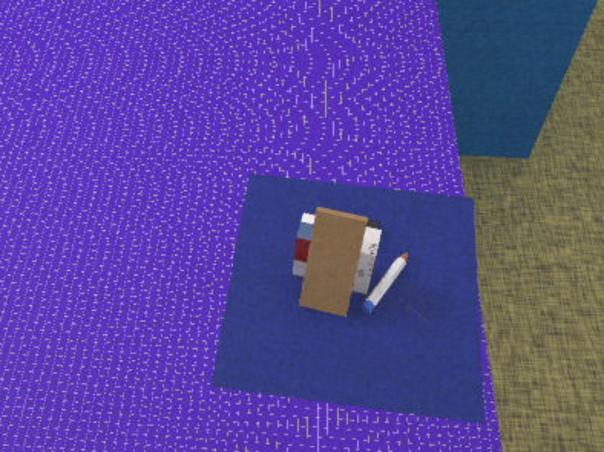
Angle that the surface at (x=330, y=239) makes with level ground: 68 degrees
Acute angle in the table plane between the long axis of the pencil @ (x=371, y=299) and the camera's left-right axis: 57 degrees
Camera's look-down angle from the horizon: 52 degrees
